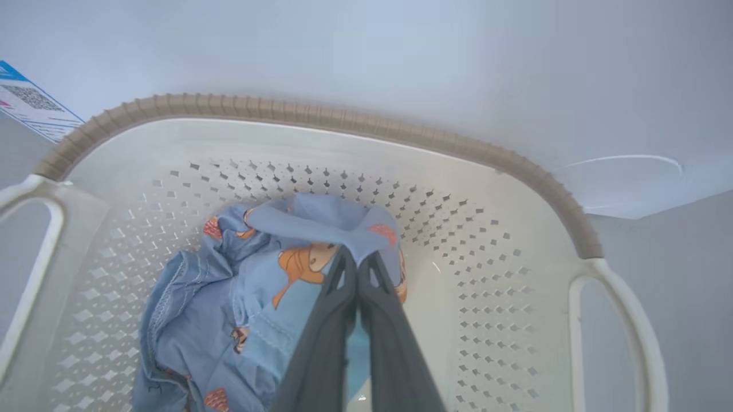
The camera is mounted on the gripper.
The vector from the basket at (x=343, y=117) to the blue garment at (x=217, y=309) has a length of 157 millimetres.
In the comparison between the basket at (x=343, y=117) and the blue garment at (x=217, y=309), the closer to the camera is the basket.
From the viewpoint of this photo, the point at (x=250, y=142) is 171 millimetres away.
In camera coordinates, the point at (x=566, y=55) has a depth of 119 millimetres.
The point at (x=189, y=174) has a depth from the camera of 189 millimetres.
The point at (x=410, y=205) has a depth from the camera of 216 millimetres.
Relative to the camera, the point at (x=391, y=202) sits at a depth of 215 millimetres.
